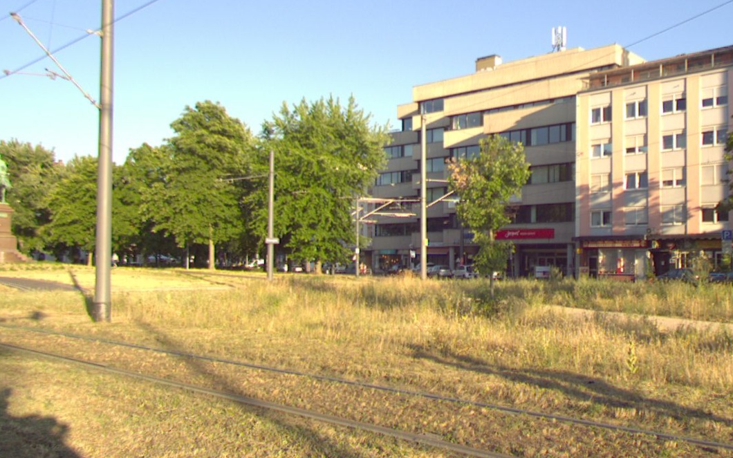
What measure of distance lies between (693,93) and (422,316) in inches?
1727

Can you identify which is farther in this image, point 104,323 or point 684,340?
point 104,323

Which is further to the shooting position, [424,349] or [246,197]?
[246,197]

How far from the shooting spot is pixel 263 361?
1088 cm

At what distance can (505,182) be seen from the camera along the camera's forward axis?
18.0 meters

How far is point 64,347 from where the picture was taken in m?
13.2

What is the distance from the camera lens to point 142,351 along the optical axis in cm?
1255

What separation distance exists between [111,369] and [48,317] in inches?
437

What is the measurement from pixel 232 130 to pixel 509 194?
5546 cm

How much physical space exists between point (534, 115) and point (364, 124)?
19665mm

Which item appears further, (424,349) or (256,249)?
(256,249)

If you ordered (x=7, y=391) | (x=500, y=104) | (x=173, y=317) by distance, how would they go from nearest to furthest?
(x=7, y=391) → (x=173, y=317) → (x=500, y=104)

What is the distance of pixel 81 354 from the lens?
1214 centimetres

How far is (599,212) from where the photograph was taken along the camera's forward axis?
58.0 metres

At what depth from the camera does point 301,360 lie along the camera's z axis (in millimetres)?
10765

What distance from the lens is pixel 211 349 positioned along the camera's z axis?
488 inches

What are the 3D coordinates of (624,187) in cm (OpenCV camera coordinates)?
(2191, -346, 5655)

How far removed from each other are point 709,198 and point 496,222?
134ft

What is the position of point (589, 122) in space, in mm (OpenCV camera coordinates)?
(19631, -9163, 59007)

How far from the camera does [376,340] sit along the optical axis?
13660mm

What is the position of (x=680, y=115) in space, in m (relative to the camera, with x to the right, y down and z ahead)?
(25.02, -8.88, 52.86)

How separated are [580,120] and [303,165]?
24.5 m

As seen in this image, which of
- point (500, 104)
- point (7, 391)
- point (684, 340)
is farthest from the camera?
point (500, 104)
